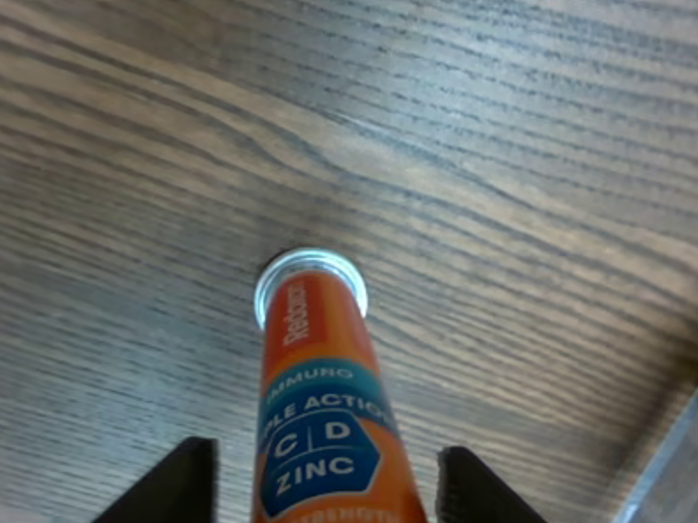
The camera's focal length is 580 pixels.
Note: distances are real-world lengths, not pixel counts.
distance from the point at (520,285) to the point at (248,310) is roughly 0.087 metres
distance from the point at (331,159) to the point at (585,105) is roughly 0.076 metres
distance from the point at (516,516) to the point at (644,151) is roughly 0.143 metres
The estimated depth of the point at (9,159) from the camera is 0.158 metres.
The depth of the point at (585,105) is 0.170 metres.
The range from the camera to the point at (516,516) is 0.068 metres.
Seen from the camera, the point at (331,159) lies at a depth of 0.167 metres.
